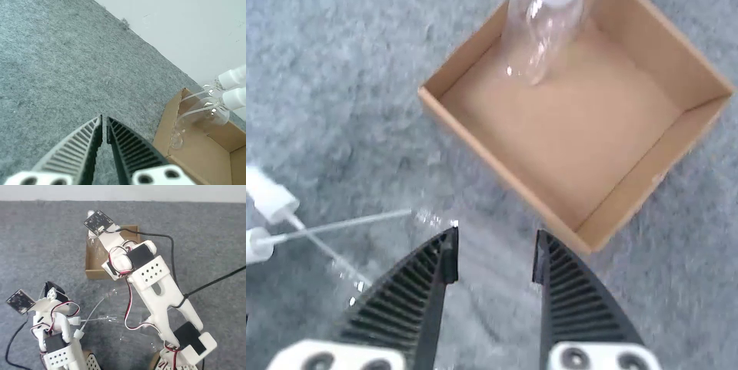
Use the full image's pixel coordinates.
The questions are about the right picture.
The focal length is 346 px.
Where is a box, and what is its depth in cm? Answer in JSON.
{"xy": [500, 173], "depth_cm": 23.2}
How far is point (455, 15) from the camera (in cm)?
28.2
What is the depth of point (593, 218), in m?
0.276
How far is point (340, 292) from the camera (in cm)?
25.9
